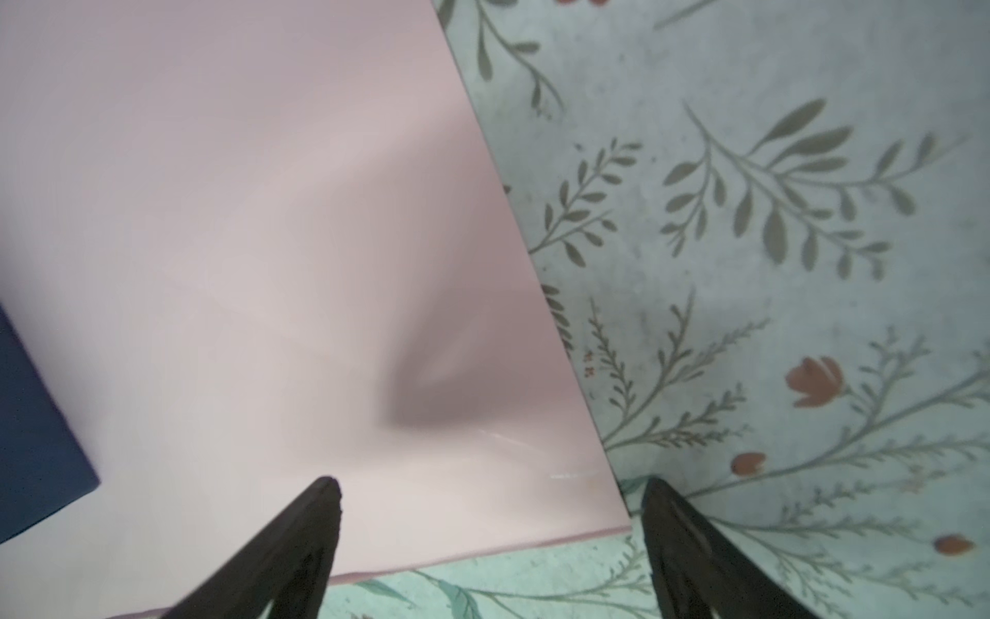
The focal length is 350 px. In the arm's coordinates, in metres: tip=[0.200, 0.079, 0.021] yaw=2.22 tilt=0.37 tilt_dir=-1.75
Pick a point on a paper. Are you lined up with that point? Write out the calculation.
Paper: pixel (273, 297)
Spot straight below the gripper: (505, 466)
Error right in the image: about -0.079 m
Error up in the image: about 0.047 m
Image right, in the arm's axes = (cos(yaw), sin(yaw)) = (cos(2.22), sin(2.22)) = (-0.605, 0.797)
Image up, in the arm's axes = (-sin(yaw), cos(yaw)) = (-0.797, -0.605)
Move = error right * image right + error up * image up = -0.079 * (-0.605, 0.797) + 0.047 * (-0.797, -0.605) = (0.010, -0.091) m
New position = tip + move = (0.200, 0.079) + (0.010, -0.091) = (0.210, -0.012) m
Distance to move = sqrt(0.010^2 + (-0.091)^2) = 0.092 m
Lined up (within 0.02 m)? 0.092 >= 0.02, so no
